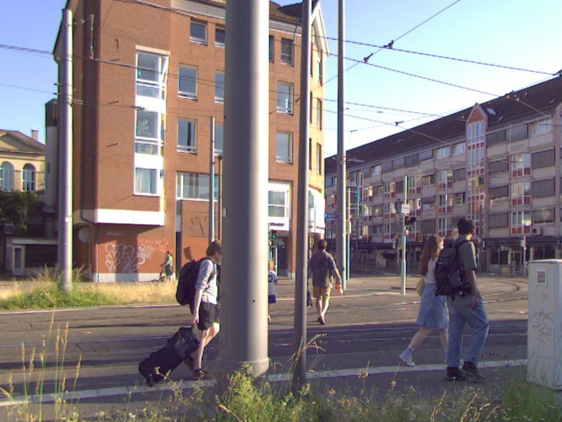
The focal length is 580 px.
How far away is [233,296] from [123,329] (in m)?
6.74

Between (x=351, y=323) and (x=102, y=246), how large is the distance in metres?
25.5

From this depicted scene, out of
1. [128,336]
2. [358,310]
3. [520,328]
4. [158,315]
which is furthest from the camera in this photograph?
[358,310]

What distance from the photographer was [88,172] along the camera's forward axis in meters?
34.1

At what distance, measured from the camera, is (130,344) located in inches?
351

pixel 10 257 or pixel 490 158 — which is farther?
pixel 490 158

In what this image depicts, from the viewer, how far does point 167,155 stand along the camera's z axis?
36.2 metres

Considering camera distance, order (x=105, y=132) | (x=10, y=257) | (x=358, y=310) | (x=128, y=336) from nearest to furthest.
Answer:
1. (x=128, y=336)
2. (x=358, y=310)
3. (x=105, y=132)
4. (x=10, y=257)

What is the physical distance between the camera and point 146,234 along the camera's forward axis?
3529cm

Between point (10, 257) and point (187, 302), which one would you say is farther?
point (10, 257)

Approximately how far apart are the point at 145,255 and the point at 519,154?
144 feet

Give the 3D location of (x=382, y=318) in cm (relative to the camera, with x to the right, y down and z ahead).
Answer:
(220, 225, 1228)

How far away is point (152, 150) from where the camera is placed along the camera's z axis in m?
35.0

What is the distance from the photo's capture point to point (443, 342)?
660cm

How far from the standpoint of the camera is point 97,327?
10968 millimetres

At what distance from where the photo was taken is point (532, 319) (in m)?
4.97

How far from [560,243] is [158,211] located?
50502mm

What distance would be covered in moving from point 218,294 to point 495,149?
65.9m

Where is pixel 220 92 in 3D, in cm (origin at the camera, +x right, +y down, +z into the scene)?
(-46, -87, 454)

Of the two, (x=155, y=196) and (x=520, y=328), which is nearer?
(x=520, y=328)

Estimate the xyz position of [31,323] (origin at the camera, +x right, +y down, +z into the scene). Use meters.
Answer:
(-4.84, 2.13, 11.45)

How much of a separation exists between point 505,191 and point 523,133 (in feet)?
21.2

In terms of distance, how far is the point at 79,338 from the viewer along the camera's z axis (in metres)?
9.49
